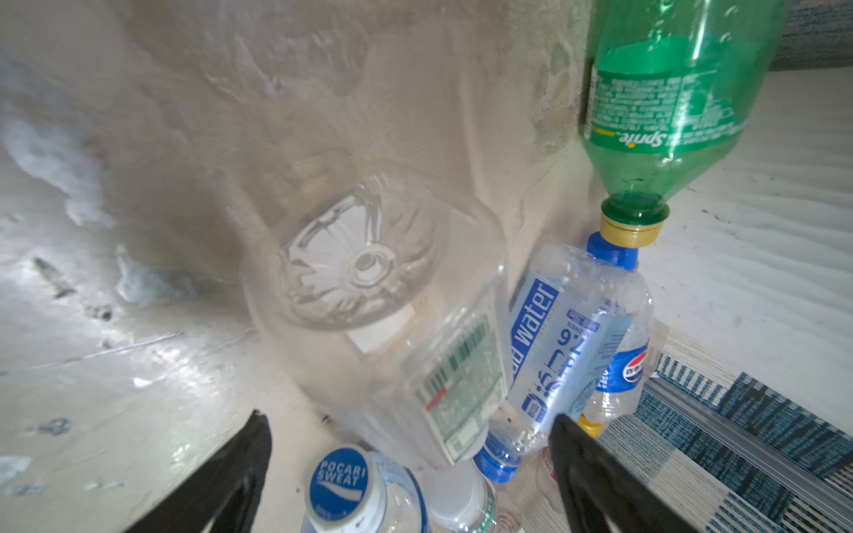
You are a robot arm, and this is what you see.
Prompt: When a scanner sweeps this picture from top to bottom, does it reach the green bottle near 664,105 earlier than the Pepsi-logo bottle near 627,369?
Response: Yes.

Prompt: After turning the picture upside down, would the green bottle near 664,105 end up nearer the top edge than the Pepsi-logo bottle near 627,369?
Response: No.

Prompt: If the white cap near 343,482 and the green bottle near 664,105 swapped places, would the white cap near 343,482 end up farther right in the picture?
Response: Yes.

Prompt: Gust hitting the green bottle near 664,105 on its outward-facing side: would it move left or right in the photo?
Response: Left.

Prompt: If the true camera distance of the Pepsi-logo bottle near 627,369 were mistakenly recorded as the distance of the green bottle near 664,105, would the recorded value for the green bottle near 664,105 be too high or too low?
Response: Too high.

